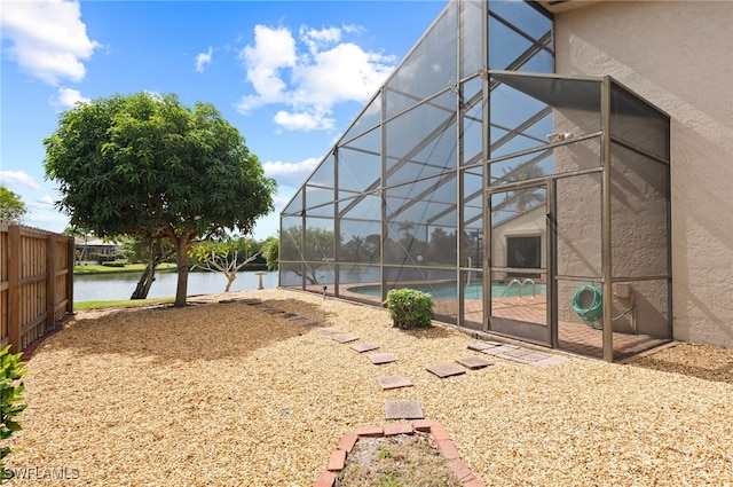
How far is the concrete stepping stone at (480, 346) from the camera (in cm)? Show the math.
Opposite edges: (467, 345), (495, 347)
Actual size ≈ 38.4 cm
Size in the image = √((495 − 467)² + (347 − 345)²) = 28 px
Focal length ≈ 330 px
Distance from the camera = focal length × actual size ÷ size in the image = 330 × 38.4 ÷ 28 = 452.6 cm
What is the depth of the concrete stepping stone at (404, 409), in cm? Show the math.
Opposite edges: (384, 410), (423, 409)
Actual size ≈ 32.8 cm
Size in the image = √((423 − 384)² + (410 − 409)²) = 39 px
Distance from the camera = focal length × actual size ÷ size in the image = 330 × 32.8 ÷ 39 = 277.5 cm
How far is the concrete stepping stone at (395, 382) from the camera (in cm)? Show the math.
Opposite edges: (378, 383), (410, 380)
Actual size ≈ 34.0 cm
Size in the image = √((410 − 378)² + (383 − 380)²) = 32 px
Distance from the camera = focal length × actual size ÷ size in the image = 330 × 34.0 ÷ 32 = 350.6 cm
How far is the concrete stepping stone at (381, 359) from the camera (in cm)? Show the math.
Opposite edges: (369, 360), (396, 357)
Actual size ≈ 35.3 cm
Size in the image = √((396 − 369)² + (360 − 357)²) = 27 px
Distance from the camera = focal length × actual size ÷ size in the image = 330 × 35.3 ÷ 27 = 431.4 cm
